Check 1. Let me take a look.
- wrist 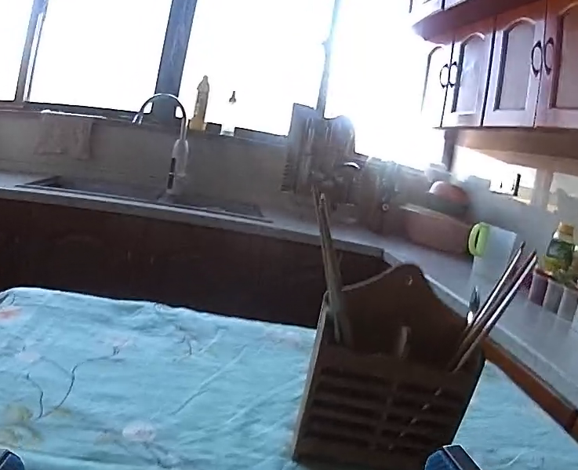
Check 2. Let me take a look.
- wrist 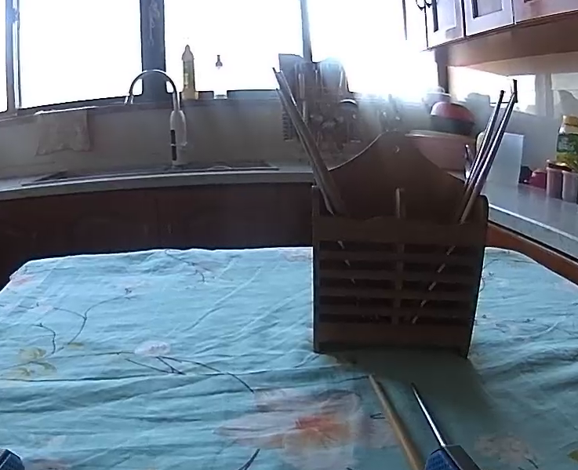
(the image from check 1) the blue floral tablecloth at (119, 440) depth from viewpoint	35.7 cm.
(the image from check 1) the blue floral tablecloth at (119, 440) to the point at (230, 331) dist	31.2 cm.
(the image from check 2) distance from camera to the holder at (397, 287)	38.7 cm.
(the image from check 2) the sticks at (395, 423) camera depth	29.1 cm.
